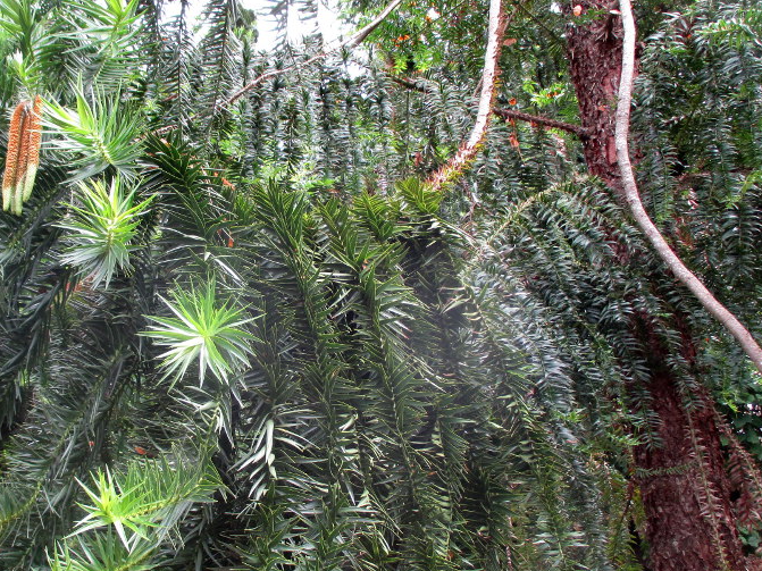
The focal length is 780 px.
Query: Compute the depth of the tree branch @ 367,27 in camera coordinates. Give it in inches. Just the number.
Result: 49.1
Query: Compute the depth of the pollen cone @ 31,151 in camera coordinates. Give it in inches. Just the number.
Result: 29.0
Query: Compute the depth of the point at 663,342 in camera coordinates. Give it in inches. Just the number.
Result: 50.5
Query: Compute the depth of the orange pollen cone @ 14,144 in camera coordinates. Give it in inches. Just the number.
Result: 29.7
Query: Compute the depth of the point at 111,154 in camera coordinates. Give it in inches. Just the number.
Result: 26.0
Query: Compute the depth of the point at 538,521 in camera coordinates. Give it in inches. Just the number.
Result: 36.7
